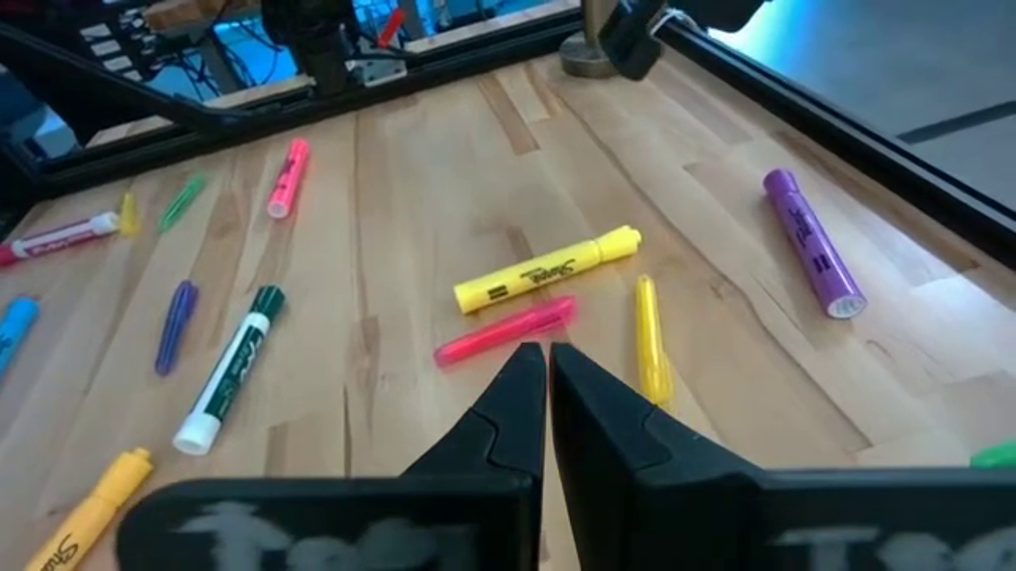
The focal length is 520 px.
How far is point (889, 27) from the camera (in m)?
2.280
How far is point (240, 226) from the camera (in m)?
0.453
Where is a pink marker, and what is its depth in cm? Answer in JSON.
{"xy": [283, 195], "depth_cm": 45.0}
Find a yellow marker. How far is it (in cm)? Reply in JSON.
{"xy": [537, 272], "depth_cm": 31.5}
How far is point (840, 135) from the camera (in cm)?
35.3
